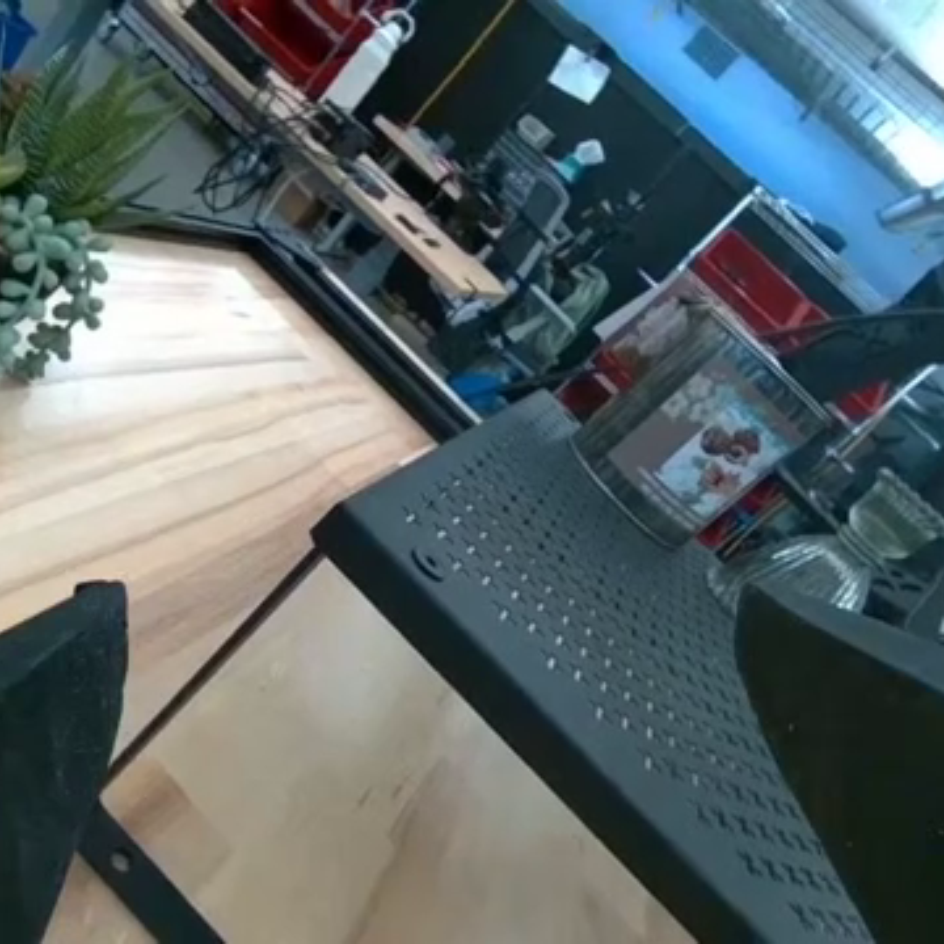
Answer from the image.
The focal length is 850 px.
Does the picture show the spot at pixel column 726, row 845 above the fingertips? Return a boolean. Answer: False
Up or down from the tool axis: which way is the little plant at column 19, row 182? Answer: up
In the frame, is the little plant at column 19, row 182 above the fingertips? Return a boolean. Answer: True
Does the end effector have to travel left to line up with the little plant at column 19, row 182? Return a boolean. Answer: True
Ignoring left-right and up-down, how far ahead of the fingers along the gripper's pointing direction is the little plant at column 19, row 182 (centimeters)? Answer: 27.4
